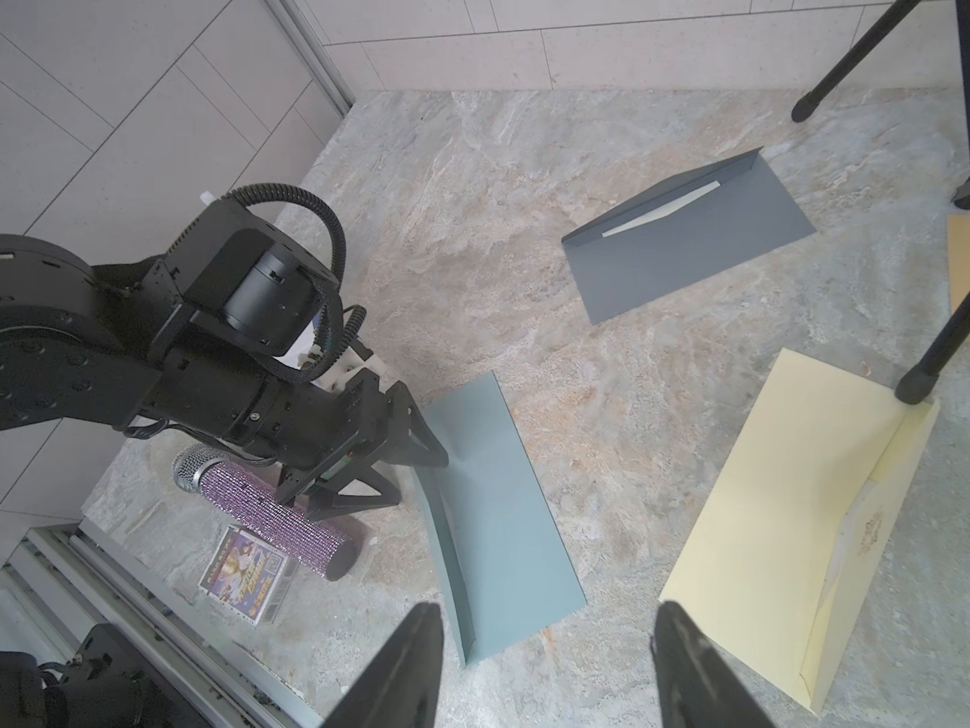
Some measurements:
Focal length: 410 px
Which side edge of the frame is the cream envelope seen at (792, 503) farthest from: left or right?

left

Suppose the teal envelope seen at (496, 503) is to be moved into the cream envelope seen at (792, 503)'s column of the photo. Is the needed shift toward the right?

yes

